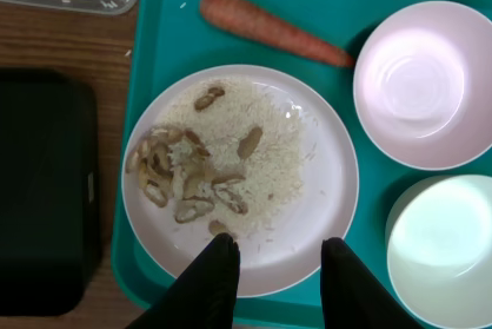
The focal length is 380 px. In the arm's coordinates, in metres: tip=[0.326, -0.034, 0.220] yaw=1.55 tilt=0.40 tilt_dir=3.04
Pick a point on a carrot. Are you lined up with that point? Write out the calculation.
Carrot: pixel (228, 11)
Going straight down, the gripper lands at: (271, 144)
Error right in the image ~ -0.033 m
Error up in the image ~ 0.101 m
Image right, in the arm's axes = (cos(yaw), sin(yaw)) = (cos(1.55), sin(1.55)) = (0.021, 1.000)
Image up, in the arm's axes = (-sin(yaw), cos(yaw)) = (-1.000, 0.021)
Move = error right * image right + error up * image up = -0.033 * (0.021, 1.000) + 0.101 * (-1.000, 0.021) = (-0.102, -0.031) m
Target = tip + move = (0.326, -0.034) + (-0.102, -0.031) = (0.224, -0.065) m
Length of the move = sqrt((-0.102)**2 + (-0.031)**2) = 0.107 m
Lined up (within 0.02 m)? 0.107 >= 0.02, so no
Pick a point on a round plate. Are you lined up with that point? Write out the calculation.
Round plate: pixel (278, 250)
Going straight down, the gripper lands at: (271, 144)
Error right in the image ~ 0.006 m
Error up in the image ~ -0.090 m
Image right, in the arm's axes = (cos(yaw), sin(yaw)) = (cos(1.55), sin(1.55)) = (0.021, 1.000)
Image up, in the arm's axes = (-sin(yaw), cos(yaw)) = (-1.000, 0.021)
Move = error right * image right + error up * image up = 0.006 * (0.021, 1.000) + (-0.090) * (-1.000, 0.021) = (0.090, 0.004) m
Target = tip + move = (0.326, -0.034) + (0.090, 0.004) = (0.416, -0.030) m
Length of the move = sqrt(0.090**2 + 0.004**2) = 0.090 m
Lined up (within 0.02 m)? 0.090 >= 0.02, so no
